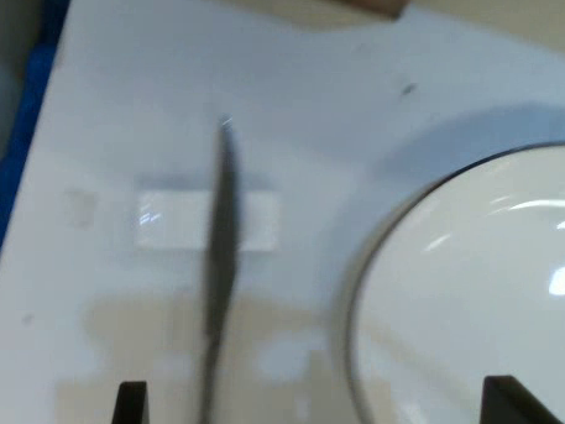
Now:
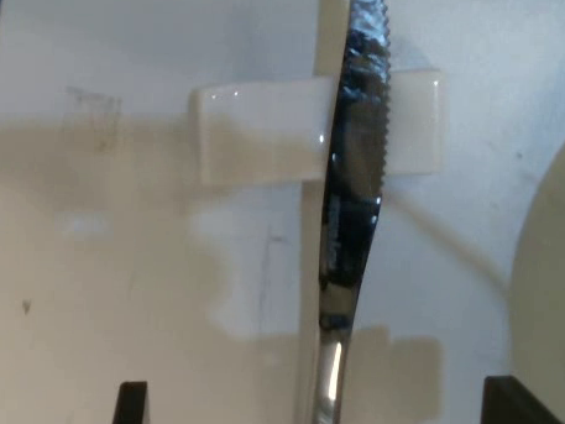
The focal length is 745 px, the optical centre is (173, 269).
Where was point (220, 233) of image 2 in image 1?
[148, 281]
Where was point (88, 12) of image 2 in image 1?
[82, 147]
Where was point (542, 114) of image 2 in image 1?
[340, 221]
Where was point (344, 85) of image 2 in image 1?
[217, 195]
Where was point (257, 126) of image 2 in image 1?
[168, 215]
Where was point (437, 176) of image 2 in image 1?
[278, 254]
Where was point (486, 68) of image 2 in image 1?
[307, 192]
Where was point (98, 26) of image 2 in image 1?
[87, 155]
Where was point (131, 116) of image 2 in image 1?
[101, 207]
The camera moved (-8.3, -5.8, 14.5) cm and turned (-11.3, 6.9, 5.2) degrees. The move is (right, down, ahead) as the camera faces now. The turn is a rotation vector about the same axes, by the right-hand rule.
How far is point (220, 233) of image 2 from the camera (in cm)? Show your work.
Same point in image 1: (148, 281)
Lens distortion: small
Corrected for the turn = (148, 281) rotated by (11.3, -6.9, -5.2) degrees = (50, 138)
Disparity in x = 50 − 220 = -170 px
Pixels from centre = 50 − 173 = -123 px
Depth = (focal length × move right − pixels from centre × move ahead) / disparity = (745 × (-8.3) − (-123) × 14.5) / (-170) = (-6183.5 − (-1783.5)) / (-170) = -4400 / (-170) = 25.9 cm
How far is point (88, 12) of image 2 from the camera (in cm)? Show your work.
Same point in image 1: (82, 147)
Lens distortion: small
Corrected for the turn = (82, 147) rotated by (11.3, -6.9, -5.2) degrees = (-37, -2)
Disparity in x = -37 − 88 = -125 px
Pixels from centre = -37 − 173 = -210 px
Depth = (focal length × move right − pixels from centre × move ahead) / disparity = (745 × (-8.3) − (-210) × 14.5) / (-125) = (-6183.5 − (-3045)) / (-125) = -3138.5 / (-125) = 25.1 cm
